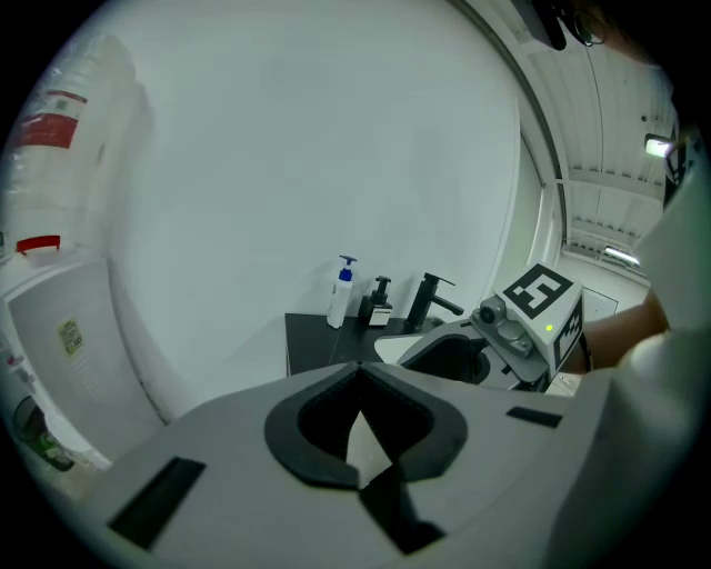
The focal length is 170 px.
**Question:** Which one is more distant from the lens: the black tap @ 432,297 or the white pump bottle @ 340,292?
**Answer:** Farther: the black tap

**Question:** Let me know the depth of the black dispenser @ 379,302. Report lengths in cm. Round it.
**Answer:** I'd say 44cm.

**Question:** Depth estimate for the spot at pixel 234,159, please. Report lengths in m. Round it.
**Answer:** Roughly 0.25m.

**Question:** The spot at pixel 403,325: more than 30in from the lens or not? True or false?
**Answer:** false

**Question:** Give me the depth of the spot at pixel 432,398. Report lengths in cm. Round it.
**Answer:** About 6cm.

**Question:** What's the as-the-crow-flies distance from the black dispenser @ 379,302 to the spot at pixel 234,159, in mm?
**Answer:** 473mm or so.

